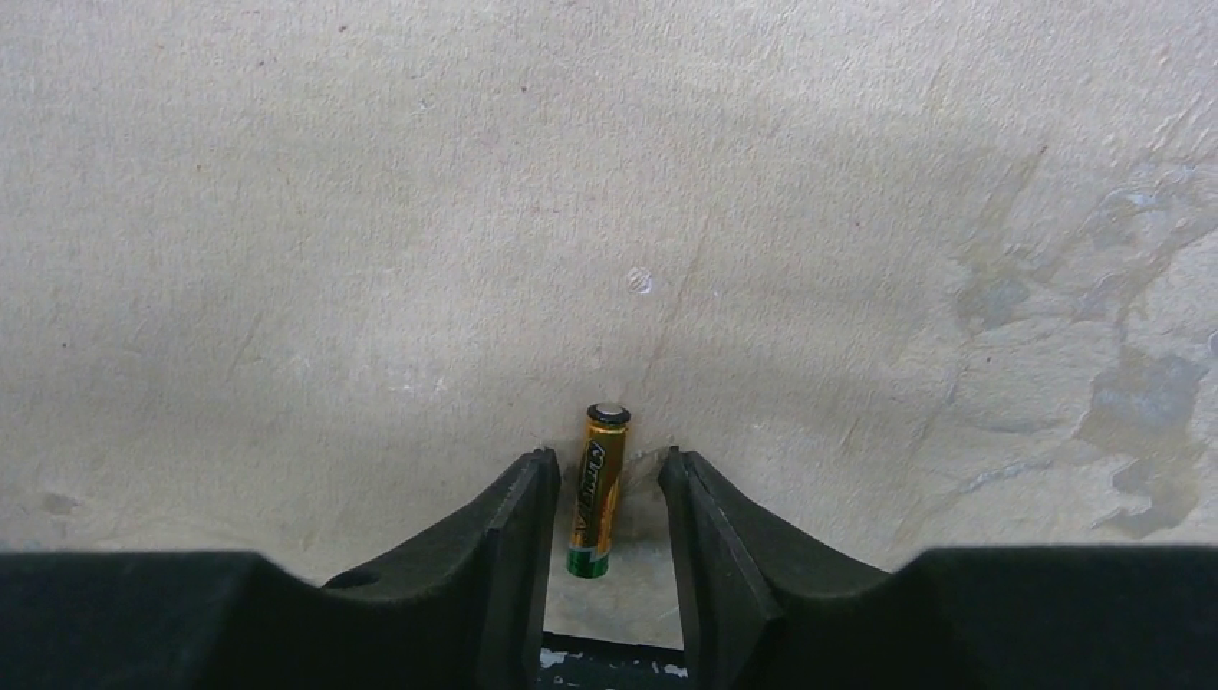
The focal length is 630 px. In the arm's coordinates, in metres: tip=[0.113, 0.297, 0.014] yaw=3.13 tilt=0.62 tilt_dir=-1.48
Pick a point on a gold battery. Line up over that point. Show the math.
Gold battery: at (602, 459)
Going straight down, the gripper lands at: (612, 462)
Offset right in the picture: about -0.002 m
Offset up in the picture: about 0.001 m
Picture right, in the arm's axes = (cos(yaw), sin(yaw)) = (cos(3.13), sin(3.13)) = (-1.000, 0.012)
Picture up, in the arm's axes = (-sin(yaw), cos(yaw)) = (-0.012, -1.000)
Move = offset right * picture right + offset up * picture up = -0.002 * (-1.000, 0.012) + 0.001 * (-0.012, -1.000) = (0.002, -0.001) m
New position = tip + move = (0.113, 0.297) + (0.002, -0.001) = (0.115, 0.296) m
Distance to move = sqrt(0.002^2 + (-0.001)^2) = 0.002 m
Already lined up (within 0.02 m)? 0.002 < 0.02, so yes
